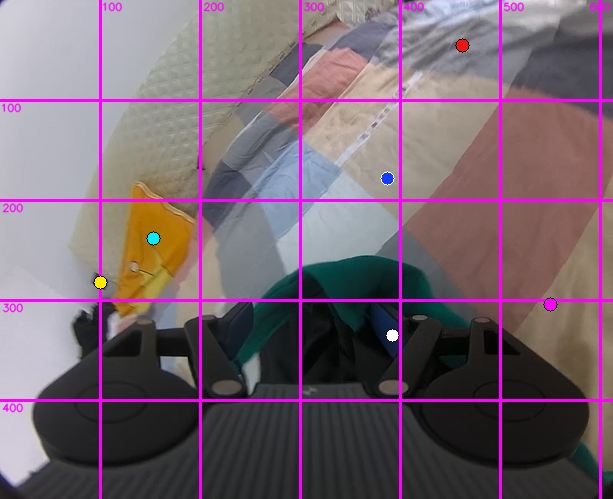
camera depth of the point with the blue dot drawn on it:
369 millimeters
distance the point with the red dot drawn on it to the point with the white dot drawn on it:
502 millimeters
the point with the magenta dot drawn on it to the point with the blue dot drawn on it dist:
267 millimeters
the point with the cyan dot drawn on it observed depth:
930 millimeters
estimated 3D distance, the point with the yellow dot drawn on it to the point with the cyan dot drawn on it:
759 millimeters
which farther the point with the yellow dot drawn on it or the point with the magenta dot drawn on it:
The point with the yellow dot drawn on it
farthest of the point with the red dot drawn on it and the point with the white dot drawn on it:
The point with the red dot drawn on it
